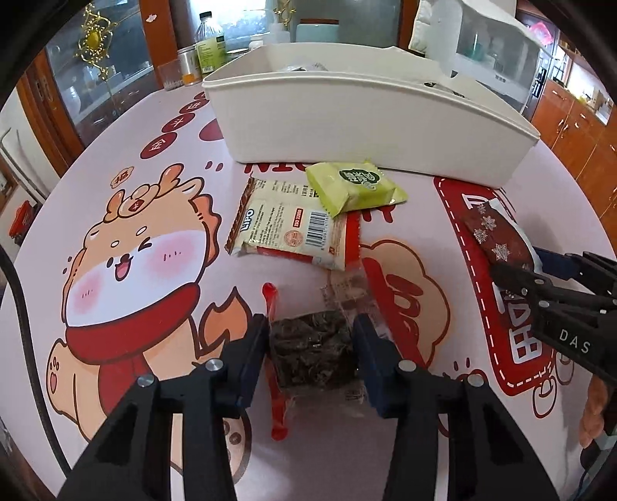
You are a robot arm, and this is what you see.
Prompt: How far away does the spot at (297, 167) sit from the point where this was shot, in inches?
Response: Looks like 7.8 in.

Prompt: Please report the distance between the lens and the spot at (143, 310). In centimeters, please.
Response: 13.1 cm, roughly.

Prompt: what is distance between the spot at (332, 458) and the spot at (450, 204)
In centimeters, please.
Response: I'd say 20.8 cm.

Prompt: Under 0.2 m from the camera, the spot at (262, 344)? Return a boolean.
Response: true

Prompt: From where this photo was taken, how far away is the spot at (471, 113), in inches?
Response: Close to 4.9 in.

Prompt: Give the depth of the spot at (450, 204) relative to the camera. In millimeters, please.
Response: Depth: 177 mm.

